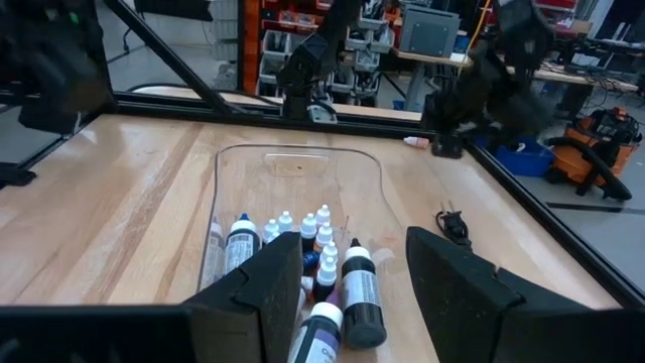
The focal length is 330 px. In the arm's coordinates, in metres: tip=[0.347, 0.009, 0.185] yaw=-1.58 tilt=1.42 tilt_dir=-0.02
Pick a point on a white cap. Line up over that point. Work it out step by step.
White cap: pixel (326, 309)
Spot straight below the gripper: below the picture
Offset right in the picture ~ 0.007 m
Offset up in the picture ~ 0.091 m
Picture right, in the arm's axes = (cos(yaw), sin(yaw)) = (cos(-1.58), sin(-1.58)) = (-0.009, -1.000)
Picture up, in the arm's axes = (-sin(yaw), cos(yaw)) = (1.000, -0.009)
Move = offset right * picture right + offset up * picture up = 0.007 * (-0.009, -1.000) + 0.091 * (1.000, -0.009) = (0.091, -0.008) m
Goal = tip + move = (0.347, 0.009) + (0.091, -0.008) = (0.438, 0.001) m
Distance to move = sqrt(0.091**2 + (-0.008)**2) = 0.091 m
Lined up already (within 0.02 m)? 0.091 >= 0.02, so no
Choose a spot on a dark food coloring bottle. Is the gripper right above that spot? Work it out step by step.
Dark food coloring bottle: pixel (366, 334)
Spot straight below the gripper: below the picture
Offset right in the picture ~ 0.039 m
Offset up in the picture ~ 0.078 m
Picture right, in the arm's axes = (cos(yaw), sin(yaw)) = (cos(-1.58), sin(-1.58)) = (-0.009, -1.000)
Picture up, in the arm's axes = (-sin(yaw), cos(yaw)) = (1.000, -0.009)
Move = offset right * picture right + offset up * picture up = 0.039 * (-0.009, -1.000) + 0.078 * (1.000, -0.009) = (0.078, -0.040) m
Goal = tip + move = (0.347, 0.009) + (0.078, -0.040) = (0.425, -0.031) m
Distance to move = sqrt(0.078**2 + (-0.040)**2) = 0.088 m
Lined up (within 0.02 m)? 0.088 >= 0.02, so no
